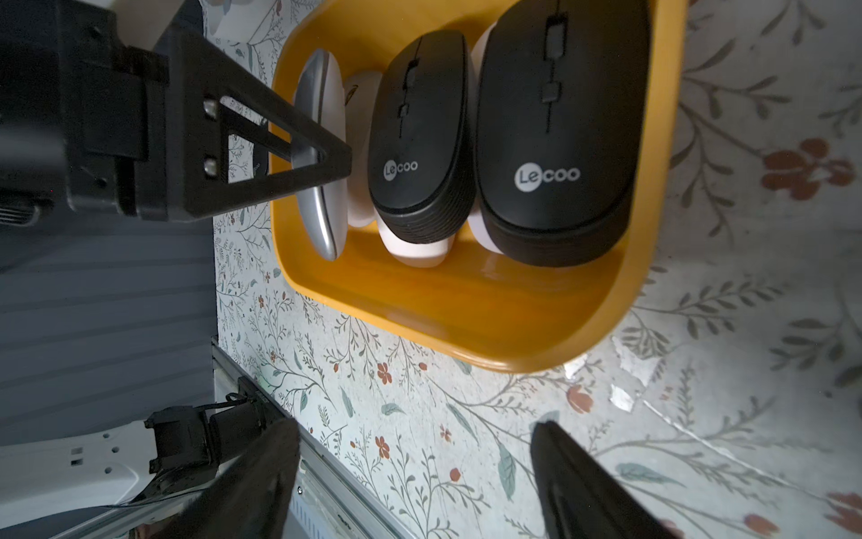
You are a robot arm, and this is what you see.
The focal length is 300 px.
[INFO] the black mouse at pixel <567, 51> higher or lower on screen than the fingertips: Higher.
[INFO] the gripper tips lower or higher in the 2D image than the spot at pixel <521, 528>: Higher.
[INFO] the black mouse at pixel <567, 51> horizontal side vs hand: Right.
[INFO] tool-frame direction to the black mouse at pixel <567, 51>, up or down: Up.
